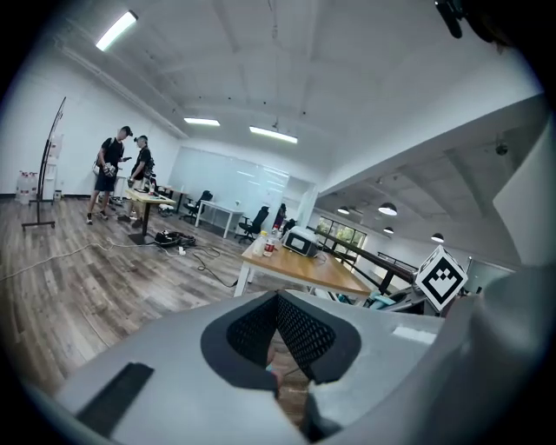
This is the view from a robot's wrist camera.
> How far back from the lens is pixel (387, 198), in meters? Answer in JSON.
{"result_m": 4.784}
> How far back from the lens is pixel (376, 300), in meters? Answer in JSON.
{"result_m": 0.216}
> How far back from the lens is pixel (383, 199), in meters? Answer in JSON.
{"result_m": 4.995}
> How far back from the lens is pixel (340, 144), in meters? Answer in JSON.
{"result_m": 3.325}
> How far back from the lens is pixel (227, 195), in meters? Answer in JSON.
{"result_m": 4.121}
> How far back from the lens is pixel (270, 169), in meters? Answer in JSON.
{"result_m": 4.135}
